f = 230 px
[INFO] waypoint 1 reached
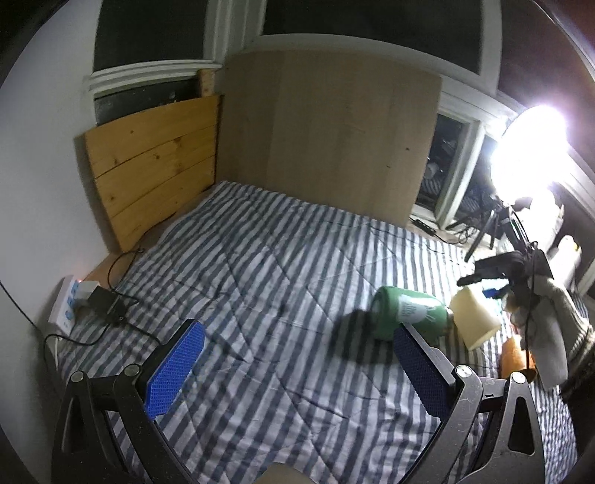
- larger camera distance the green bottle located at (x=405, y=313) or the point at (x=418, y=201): point at (x=418, y=201)
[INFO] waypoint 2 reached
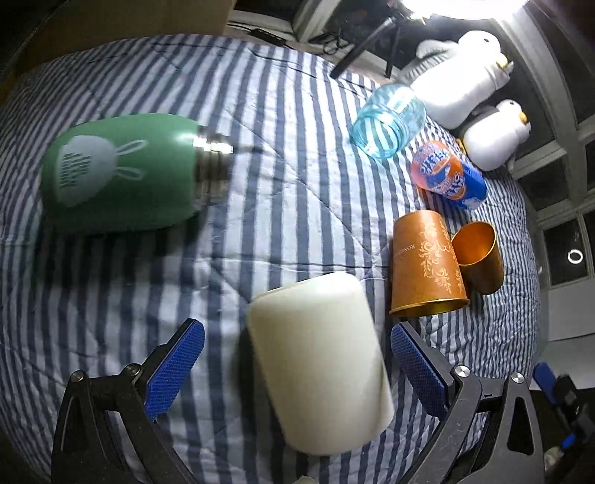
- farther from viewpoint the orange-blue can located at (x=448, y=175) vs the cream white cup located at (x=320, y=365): orange-blue can
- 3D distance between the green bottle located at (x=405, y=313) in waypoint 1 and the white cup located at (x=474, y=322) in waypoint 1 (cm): 14.3
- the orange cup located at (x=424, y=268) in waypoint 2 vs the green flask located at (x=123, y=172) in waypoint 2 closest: green flask
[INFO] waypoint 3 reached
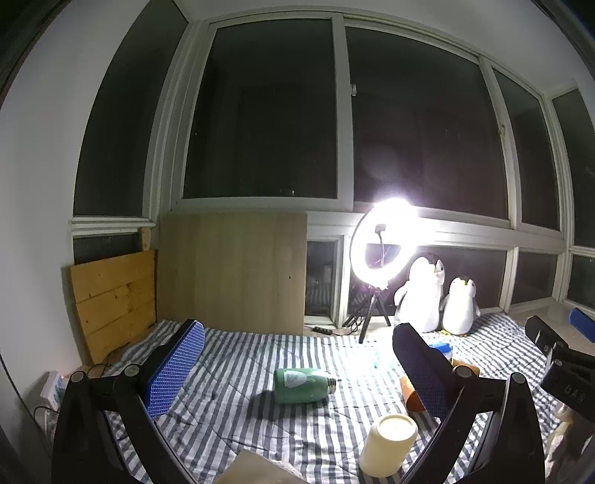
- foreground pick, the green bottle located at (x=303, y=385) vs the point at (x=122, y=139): green bottle located at (x=303, y=385)
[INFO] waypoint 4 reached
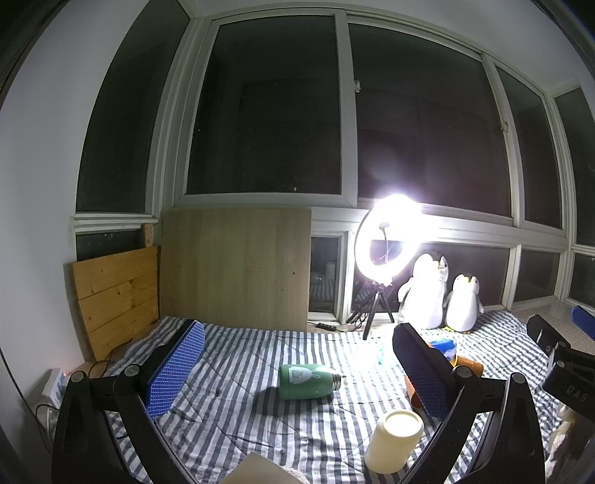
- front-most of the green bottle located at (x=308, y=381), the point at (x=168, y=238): green bottle located at (x=308, y=381)
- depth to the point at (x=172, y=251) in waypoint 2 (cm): 14.2
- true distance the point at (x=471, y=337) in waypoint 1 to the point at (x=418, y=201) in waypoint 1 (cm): 46.3
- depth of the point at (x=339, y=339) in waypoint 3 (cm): 68.2
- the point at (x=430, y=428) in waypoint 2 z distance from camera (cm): 18.5
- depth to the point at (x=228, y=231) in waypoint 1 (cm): 45.7
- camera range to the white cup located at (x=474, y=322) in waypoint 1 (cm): 27.0
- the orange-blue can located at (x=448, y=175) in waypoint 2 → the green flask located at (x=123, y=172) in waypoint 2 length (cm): 29.3
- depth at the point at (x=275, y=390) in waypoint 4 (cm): 42.9
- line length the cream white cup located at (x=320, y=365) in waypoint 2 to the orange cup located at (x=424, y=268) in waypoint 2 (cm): 11.2
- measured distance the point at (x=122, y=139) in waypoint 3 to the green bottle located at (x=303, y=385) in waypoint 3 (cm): 92.6
